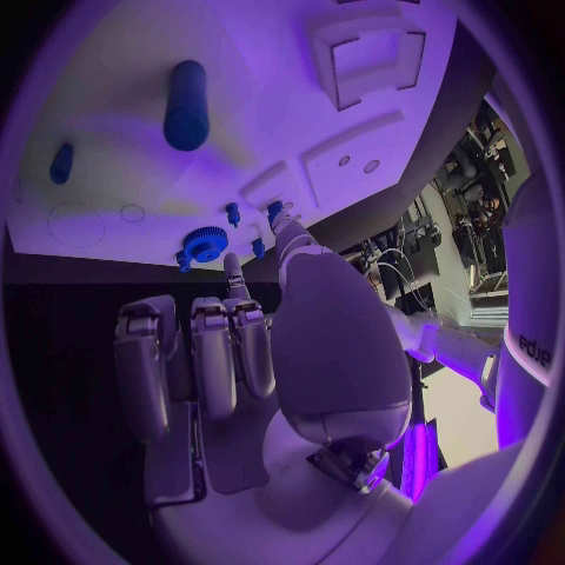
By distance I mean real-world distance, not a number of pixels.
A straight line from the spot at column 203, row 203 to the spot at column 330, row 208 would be 193 millimetres long.
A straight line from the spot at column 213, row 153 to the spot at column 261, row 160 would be 44 millimetres long.
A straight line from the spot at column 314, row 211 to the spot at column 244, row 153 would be 151 millimetres long.
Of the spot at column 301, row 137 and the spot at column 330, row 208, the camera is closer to the spot at column 301, row 137.
